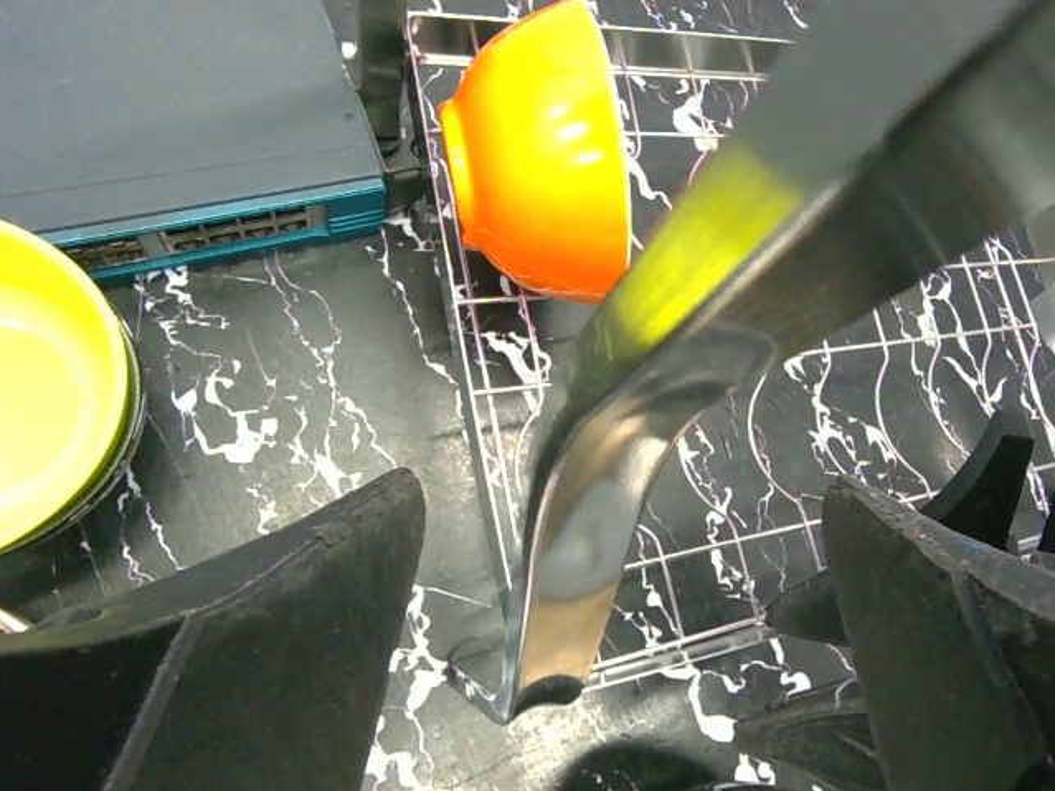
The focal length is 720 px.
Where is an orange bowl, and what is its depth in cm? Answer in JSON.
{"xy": [530, 114], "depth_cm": 24.6}
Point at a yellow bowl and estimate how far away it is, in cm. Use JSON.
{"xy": [35, 345], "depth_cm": 25.0}
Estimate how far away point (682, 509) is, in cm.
36.6
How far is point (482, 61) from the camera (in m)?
0.262
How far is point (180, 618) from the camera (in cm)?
7.4
